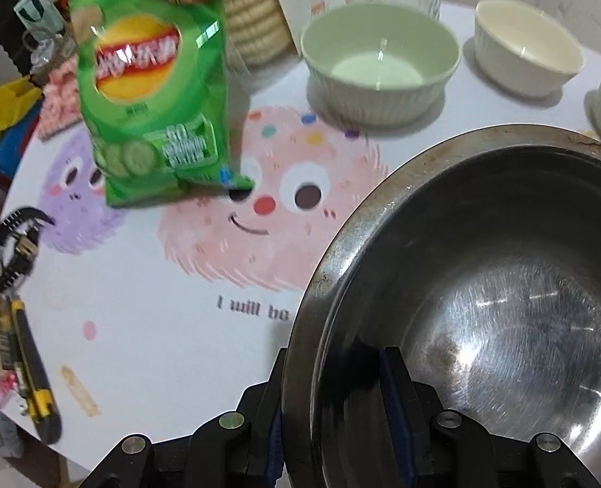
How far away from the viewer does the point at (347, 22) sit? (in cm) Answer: The point at (347, 22) sits about 24.5 centimeters away.
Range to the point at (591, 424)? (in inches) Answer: Maybe 3.8 inches.
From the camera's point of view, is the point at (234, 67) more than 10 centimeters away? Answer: yes
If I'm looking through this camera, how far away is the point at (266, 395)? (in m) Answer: That's 0.088 meters.
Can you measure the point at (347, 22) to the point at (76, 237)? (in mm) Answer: That's roughly 303 millimeters.
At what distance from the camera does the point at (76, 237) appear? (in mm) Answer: I'd say 256 millimeters.
